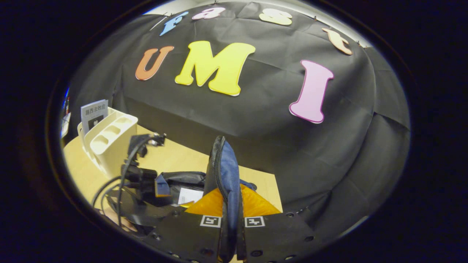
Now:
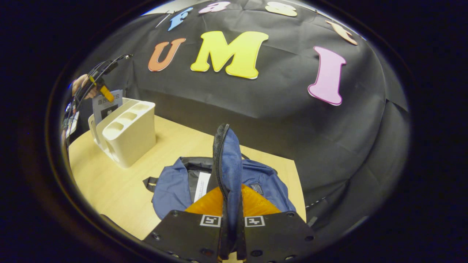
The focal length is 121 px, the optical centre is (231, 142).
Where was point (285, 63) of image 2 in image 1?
[268, 79]
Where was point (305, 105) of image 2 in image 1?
[285, 123]
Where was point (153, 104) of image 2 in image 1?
[135, 119]
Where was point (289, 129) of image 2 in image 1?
[269, 146]
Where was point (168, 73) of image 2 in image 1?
[153, 83]
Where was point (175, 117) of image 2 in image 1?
[158, 129]
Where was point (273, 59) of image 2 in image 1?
[257, 74]
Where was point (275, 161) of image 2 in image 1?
[255, 177]
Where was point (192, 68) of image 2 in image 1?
[176, 80]
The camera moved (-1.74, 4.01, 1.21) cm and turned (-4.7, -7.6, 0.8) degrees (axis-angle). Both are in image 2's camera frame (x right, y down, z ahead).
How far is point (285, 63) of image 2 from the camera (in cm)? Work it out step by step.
In image 1: (268, 79)
Lens distortion: too large to triangulate
Depth ~ 35.9 cm
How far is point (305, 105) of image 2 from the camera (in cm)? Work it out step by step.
In image 1: (285, 123)
Lens distortion: too large to triangulate
Depth ~ 40.5 cm
